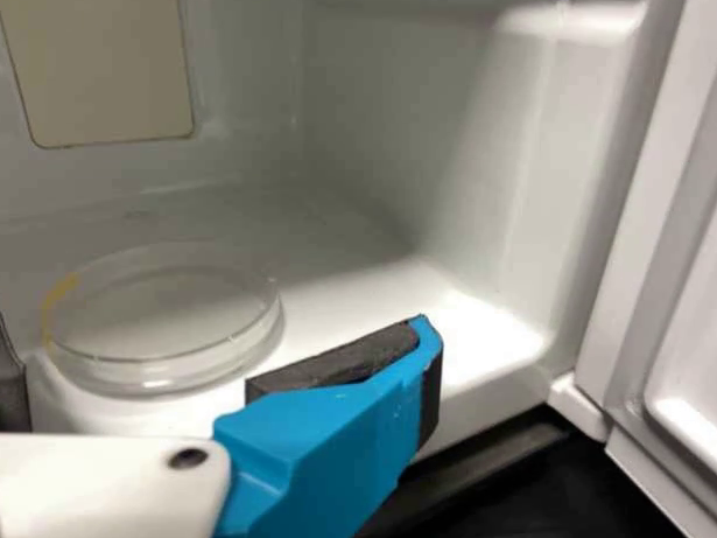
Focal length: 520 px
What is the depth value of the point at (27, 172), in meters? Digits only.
0.350

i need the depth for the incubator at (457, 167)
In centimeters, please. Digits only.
27.0

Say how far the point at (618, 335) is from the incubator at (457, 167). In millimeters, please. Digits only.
111

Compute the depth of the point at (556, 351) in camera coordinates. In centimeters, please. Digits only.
24.3

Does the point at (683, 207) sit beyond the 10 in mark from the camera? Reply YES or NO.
NO.

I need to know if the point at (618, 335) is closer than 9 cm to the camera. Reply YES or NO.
NO.

